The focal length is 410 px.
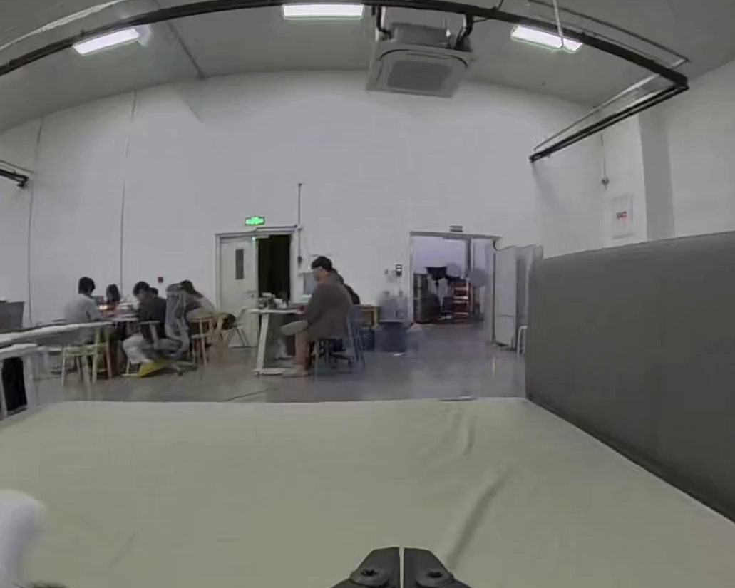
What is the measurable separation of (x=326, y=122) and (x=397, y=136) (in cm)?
131.8

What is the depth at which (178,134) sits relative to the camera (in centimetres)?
697.9

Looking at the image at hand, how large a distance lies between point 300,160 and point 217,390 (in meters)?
4.773

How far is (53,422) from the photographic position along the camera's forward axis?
1069mm

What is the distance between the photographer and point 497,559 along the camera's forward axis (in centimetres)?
44.9

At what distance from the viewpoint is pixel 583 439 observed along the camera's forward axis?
0.895 metres

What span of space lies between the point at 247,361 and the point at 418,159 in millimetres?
4721

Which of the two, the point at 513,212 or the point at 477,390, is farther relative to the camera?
the point at 513,212

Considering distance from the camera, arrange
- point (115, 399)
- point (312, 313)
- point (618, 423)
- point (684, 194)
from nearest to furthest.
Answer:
point (618, 423) < point (115, 399) < point (312, 313) < point (684, 194)

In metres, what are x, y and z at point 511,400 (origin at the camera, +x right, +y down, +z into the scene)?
(0.510, 0.366, 1.333)

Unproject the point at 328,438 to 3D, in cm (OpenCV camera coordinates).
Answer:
(-10.5, 37.0, 99.5)

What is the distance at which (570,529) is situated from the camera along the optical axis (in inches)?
19.80

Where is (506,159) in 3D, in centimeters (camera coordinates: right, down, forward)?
(265.6, -274.4, 750.6)

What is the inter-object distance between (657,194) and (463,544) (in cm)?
830.5

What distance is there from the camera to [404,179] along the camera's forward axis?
7349mm

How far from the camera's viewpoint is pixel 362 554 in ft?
1.589

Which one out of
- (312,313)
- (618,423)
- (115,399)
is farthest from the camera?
(312,313)

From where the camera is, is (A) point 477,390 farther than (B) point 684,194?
No

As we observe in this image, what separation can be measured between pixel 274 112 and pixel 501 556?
793.4 centimetres

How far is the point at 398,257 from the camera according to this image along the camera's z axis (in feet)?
24.043

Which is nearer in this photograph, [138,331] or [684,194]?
[138,331]

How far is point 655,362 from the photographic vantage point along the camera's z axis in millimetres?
685

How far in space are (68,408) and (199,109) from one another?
24.018ft
